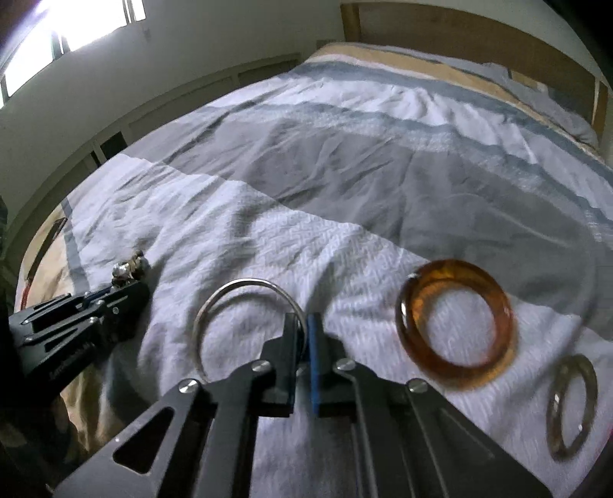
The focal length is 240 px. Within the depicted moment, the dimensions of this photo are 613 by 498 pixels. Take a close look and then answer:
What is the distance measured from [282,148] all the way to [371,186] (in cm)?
11.9

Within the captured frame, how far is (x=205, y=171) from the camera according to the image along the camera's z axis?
24.9 centimetres

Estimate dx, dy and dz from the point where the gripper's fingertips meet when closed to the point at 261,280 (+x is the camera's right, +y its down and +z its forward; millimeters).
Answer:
(-26, -23, 10)

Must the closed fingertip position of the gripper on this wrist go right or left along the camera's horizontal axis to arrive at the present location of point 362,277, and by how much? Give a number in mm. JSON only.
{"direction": "right", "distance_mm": 34}

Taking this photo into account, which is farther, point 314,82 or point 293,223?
point 314,82

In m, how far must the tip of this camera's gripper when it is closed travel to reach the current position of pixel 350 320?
0.026

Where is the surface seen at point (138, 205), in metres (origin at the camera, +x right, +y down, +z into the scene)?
(-0.202, -0.065, 0.232)

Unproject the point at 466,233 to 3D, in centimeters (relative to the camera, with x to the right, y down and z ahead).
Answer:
(11.9, -1.7, 14.1)

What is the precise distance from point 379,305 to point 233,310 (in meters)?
0.085

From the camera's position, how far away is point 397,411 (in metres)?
0.062

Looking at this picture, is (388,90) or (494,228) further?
(388,90)

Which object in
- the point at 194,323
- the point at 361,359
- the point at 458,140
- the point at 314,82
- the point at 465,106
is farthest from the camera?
the point at 314,82

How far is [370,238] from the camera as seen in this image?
0.503 ft

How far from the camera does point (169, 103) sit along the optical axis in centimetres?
88.4

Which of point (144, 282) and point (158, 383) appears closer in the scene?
point (158, 383)

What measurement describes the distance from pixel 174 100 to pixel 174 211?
1178 mm

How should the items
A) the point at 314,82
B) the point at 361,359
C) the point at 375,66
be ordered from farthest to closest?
1. the point at 375,66
2. the point at 314,82
3. the point at 361,359

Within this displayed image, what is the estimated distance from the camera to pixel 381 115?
1.015 feet

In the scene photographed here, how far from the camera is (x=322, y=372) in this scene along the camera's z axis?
0.077 meters

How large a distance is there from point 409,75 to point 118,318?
1.039 metres

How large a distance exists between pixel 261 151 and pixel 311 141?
60 mm

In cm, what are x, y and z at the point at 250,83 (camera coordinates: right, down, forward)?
(-34.3, -113.2, 119.6)

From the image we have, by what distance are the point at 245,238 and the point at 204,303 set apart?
0.058m

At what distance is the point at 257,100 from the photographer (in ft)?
1.484

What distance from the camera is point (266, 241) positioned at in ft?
0.554

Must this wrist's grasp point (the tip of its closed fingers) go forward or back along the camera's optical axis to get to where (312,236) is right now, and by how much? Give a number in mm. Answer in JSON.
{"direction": "forward", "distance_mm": 35}

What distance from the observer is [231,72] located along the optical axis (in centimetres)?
105.4
